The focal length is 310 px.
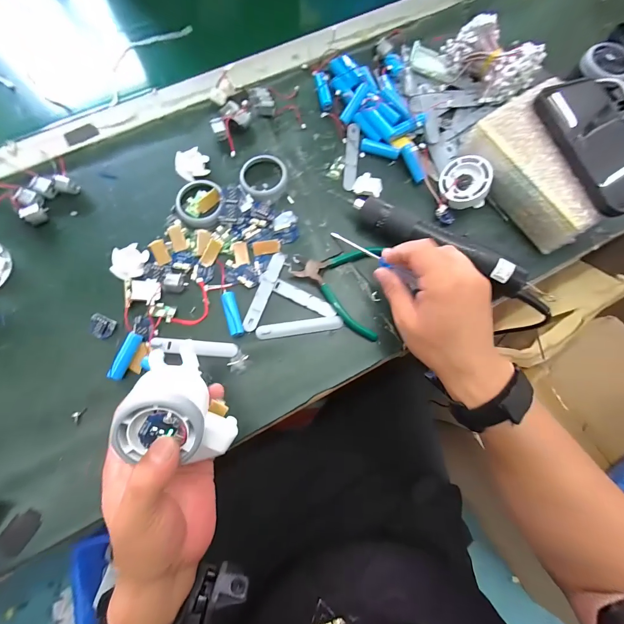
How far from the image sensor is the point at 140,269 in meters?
0.341

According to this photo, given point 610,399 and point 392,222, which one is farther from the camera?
point 610,399

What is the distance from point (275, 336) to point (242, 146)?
25.4 cm

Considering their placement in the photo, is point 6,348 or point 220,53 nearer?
point 6,348

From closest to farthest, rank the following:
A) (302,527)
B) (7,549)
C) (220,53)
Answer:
(7,549) < (302,527) < (220,53)

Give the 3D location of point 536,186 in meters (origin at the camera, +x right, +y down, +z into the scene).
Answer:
(0.245, -0.137, 0.345)

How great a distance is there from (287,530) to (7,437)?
342mm

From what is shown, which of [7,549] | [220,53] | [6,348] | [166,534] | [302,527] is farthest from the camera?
[220,53]

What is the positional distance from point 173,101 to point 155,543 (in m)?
0.481

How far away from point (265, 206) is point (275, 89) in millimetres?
177

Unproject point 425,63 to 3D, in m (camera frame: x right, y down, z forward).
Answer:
(0.155, -0.339, 0.426)

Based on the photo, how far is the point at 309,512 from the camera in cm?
43.1

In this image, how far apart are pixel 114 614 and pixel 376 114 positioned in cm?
54.1

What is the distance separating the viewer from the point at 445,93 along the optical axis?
0.420 metres

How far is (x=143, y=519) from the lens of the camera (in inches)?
7.60

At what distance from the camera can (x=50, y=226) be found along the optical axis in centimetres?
35.5

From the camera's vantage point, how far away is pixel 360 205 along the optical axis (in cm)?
36.1

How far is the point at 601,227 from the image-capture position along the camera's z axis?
39.8cm

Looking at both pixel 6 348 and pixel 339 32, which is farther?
pixel 339 32

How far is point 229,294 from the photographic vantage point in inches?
13.31

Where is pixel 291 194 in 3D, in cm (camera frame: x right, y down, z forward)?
(-2.6, -14.6, 38.1)

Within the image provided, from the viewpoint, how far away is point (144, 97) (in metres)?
0.396

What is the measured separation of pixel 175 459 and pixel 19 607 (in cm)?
122.8
